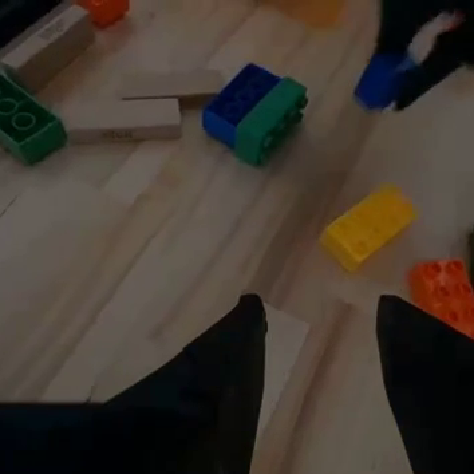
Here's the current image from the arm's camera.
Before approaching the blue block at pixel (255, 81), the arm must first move 35 mm left and 60 mm up.
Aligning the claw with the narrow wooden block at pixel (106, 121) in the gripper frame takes 132 mm left and 35 mm up.
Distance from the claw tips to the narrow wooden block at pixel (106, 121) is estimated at 246 mm.
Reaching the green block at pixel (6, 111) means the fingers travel 193 mm left, 42 mm up and 193 mm forward.
